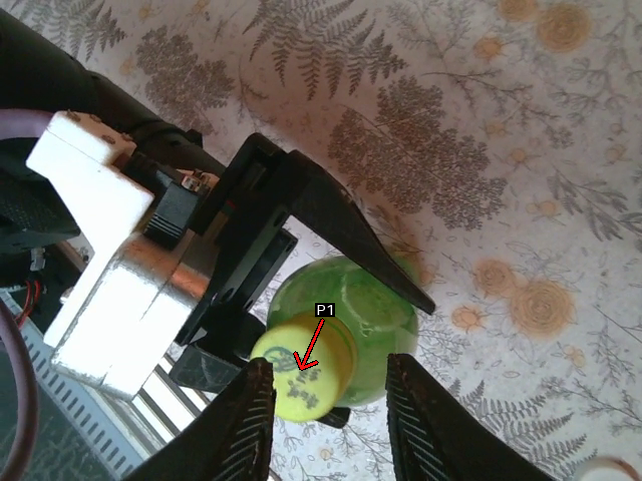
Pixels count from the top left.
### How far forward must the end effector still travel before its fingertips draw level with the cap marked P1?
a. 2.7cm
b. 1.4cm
b

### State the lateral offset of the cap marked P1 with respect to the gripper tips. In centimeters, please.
Left by 0.8cm

